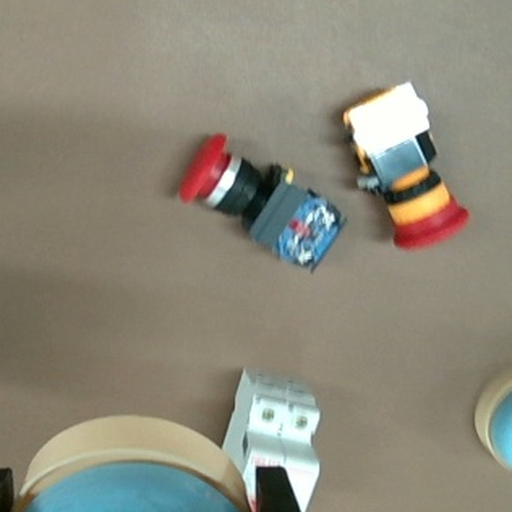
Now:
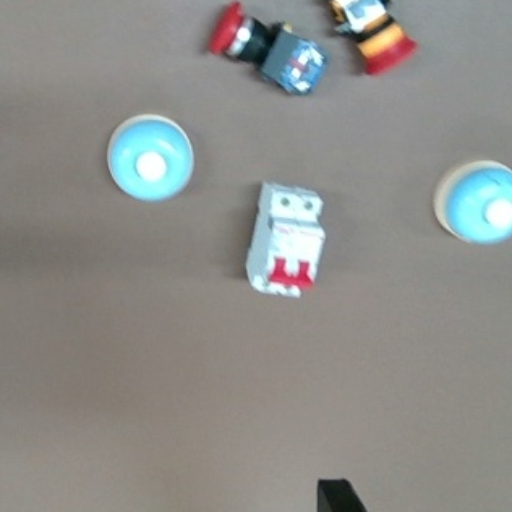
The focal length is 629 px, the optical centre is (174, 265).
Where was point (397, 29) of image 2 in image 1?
[442, 192]
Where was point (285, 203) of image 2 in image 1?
[269, 416]
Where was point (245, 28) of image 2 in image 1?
[231, 171]
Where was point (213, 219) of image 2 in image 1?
[170, 411]
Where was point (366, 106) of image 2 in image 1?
[392, 282]
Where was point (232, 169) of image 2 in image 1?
[201, 349]
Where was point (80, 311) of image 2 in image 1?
out of view
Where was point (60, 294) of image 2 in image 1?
out of view
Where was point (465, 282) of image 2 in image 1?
out of view
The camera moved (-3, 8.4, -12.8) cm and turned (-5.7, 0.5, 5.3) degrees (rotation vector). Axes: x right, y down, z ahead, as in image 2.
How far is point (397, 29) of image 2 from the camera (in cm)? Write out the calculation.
Same point in image 1: (442, 192)
Lens distortion: small
Corrected for the turn = (442, 192) rotated by (5.7, -0.5, -5.3) degrees = (430, 103)
Disparity in y = 103 - 29 = 74 px
Pixels from centre = 103 - 265 = -162 px
Depth = (focal length * move down - pixels from centre * move ahead) / disparity = (629 * 8.4 - (-162) * (-12.8)) / 74 = (5283.6 - 2073.6) / 74 = 3210 / 74 = 43.4 cm
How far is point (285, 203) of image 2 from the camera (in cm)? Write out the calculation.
Same point in image 1: (269, 416)
Lens distortion: small
Corrected for the turn = (269, 416) rotated by (5.7, -0.5, -5.3) degrees = (272, 342)
Disparity in y = 342 - 203 = 139 px
Pixels from centre = 342 - 265 = 77 px
Depth = (focal length * move down - pixels from centre * move ahead) / disparity = (629 * 8.4 - 77 * (-12.8)) / 139 = (5283.6 - (-985.6)) / 139 = 6269.2 / 139 = 45.1 cm
